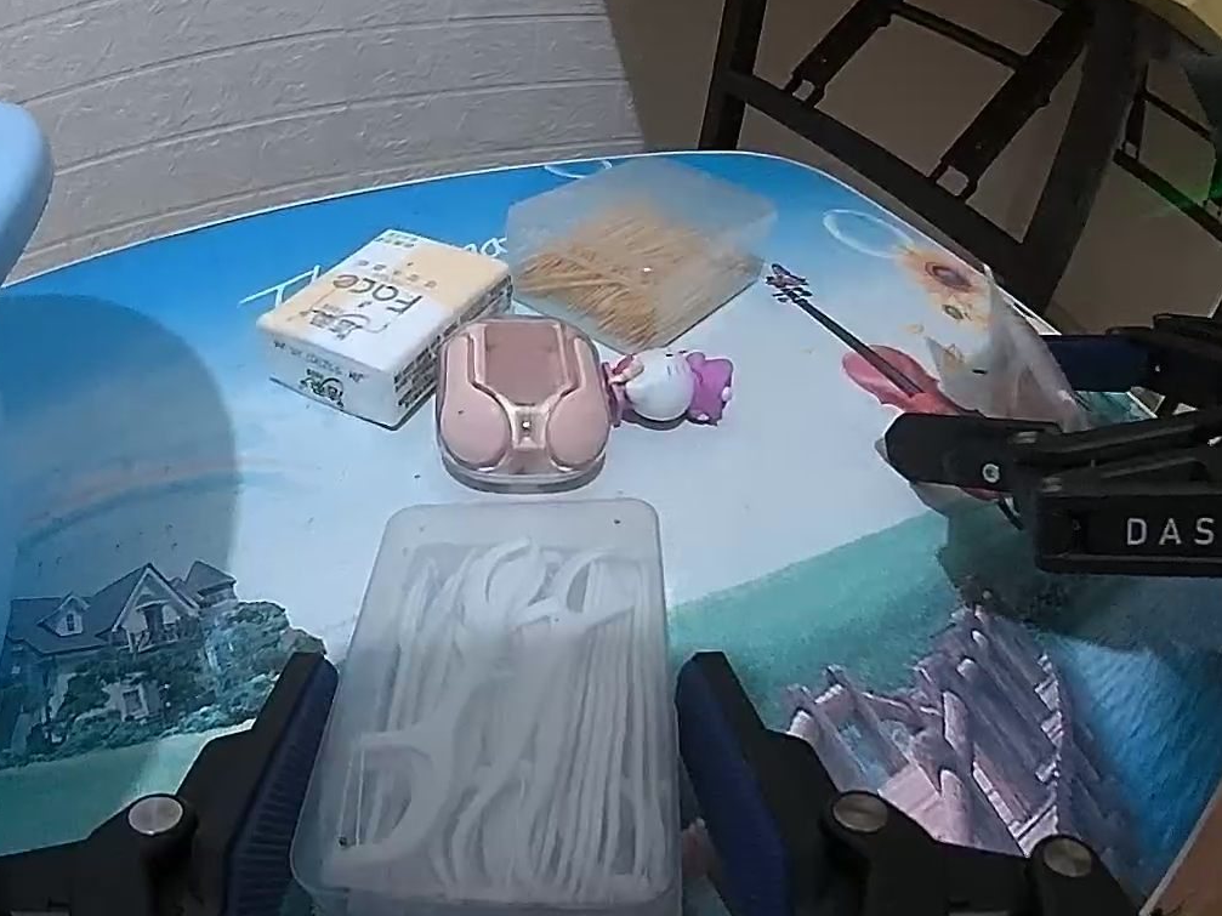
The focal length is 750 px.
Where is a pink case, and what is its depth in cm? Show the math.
Pixel: (521, 405)
Edge pixels: (436, 405), (611, 405)
Size in pixels = 611 − 436 = 175 px
Actual size ≈ 4.0 cm
Distance = focal length × actual size / size in pixels = 750 × 4.0 / 175 = 17.1 cm
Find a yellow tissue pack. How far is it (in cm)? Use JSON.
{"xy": [386, 320], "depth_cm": 19.4}
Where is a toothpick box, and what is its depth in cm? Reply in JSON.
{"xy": [643, 248], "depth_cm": 23.1}
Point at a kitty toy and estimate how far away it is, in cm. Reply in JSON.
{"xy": [666, 390], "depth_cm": 18.9}
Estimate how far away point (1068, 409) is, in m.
0.151
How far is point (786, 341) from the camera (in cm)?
23.7
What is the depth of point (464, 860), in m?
0.091
